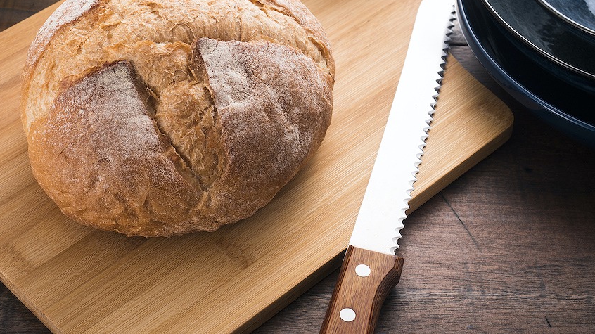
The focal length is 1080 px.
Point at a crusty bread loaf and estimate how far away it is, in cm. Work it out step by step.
Location: (175, 97)
Opposite edges: (28, 145), (328, 45)
Apparent size = √((328 - 28)² + (145 - 45)²) = 316 px
Physical size ≈ 17.1 cm
Distance = focal length · physical size / apparent size = 1080 · 17.1 / 316 = 58.4 cm
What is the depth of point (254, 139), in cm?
57.4
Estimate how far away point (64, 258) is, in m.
0.584
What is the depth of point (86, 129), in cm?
56.9
